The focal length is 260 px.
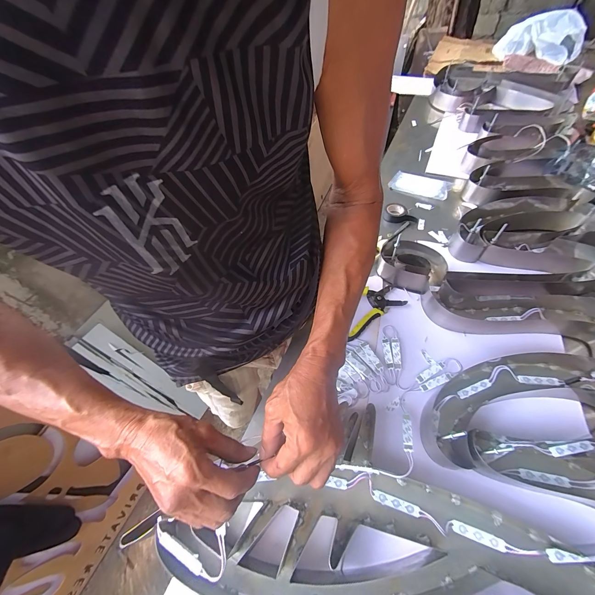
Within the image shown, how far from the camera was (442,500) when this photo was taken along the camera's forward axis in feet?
1.165

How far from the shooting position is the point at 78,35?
0.115 meters

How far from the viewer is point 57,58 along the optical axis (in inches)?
4.64

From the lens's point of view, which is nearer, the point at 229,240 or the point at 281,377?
the point at 229,240

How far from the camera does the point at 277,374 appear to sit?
19.03 inches

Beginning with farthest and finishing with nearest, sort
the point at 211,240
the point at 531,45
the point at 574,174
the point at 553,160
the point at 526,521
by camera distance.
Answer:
the point at 531,45 > the point at 553,160 > the point at 574,174 > the point at 526,521 > the point at 211,240

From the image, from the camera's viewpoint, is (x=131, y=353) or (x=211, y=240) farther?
(x=131, y=353)

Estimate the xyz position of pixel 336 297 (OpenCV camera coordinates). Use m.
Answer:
(0.047, 0.000, 0.313)

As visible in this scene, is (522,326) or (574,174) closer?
(522,326)

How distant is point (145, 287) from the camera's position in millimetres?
239

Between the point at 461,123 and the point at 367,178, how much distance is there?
3.120 ft

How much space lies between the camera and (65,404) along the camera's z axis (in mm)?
260

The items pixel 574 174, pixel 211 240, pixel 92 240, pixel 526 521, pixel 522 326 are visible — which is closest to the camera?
pixel 92 240

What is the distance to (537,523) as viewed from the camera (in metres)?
0.336

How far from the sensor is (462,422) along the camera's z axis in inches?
16.00

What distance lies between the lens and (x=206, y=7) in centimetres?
12.8

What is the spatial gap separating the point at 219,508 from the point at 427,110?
1.425 meters

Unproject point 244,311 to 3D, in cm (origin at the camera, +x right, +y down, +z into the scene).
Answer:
(-6.2, 1.6, 30.6)

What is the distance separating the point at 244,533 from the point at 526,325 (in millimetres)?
575

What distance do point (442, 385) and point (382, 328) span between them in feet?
0.451

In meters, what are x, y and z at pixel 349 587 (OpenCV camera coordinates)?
(0.062, 0.348, 0.317)

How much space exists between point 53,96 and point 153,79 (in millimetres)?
46

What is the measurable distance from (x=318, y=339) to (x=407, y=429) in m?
0.215
